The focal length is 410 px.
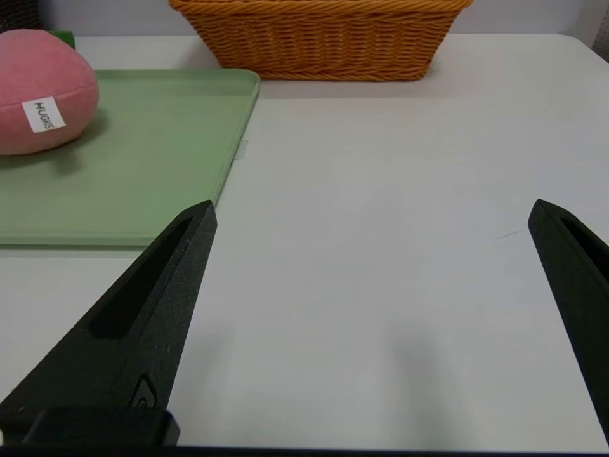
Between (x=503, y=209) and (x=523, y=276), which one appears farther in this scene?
(x=503, y=209)

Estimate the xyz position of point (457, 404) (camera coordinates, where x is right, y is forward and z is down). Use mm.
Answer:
(70, 181, 80)

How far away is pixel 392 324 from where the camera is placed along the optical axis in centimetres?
21.6

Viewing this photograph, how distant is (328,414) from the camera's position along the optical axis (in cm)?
18.3

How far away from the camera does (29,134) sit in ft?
1.053

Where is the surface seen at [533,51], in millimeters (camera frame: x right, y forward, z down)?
(286, 491, -221)

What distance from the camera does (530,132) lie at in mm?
353

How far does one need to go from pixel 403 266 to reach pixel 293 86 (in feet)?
0.908

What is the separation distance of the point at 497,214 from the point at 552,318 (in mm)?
87

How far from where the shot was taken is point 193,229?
0.341ft

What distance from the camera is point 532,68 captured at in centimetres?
45.6

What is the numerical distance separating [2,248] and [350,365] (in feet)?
0.782

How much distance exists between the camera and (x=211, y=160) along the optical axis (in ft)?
1.116

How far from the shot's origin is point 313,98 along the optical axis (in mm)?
424

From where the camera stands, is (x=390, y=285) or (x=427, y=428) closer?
(x=427, y=428)

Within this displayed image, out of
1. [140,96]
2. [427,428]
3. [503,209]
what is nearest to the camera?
[427,428]

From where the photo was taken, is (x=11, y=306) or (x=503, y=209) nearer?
(x=11, y=306)

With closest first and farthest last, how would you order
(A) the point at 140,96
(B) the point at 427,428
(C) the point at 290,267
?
(B) the point at 427,428
(C) the point at 290,267
(A) the point at 140,96

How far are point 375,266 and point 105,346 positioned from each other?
19.2 centimetres

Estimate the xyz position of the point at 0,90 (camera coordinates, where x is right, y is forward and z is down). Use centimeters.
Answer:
(-21.1, 30.3, -9.6)

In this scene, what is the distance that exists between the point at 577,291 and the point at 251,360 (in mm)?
157

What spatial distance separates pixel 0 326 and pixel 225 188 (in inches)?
6.20

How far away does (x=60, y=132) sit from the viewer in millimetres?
335
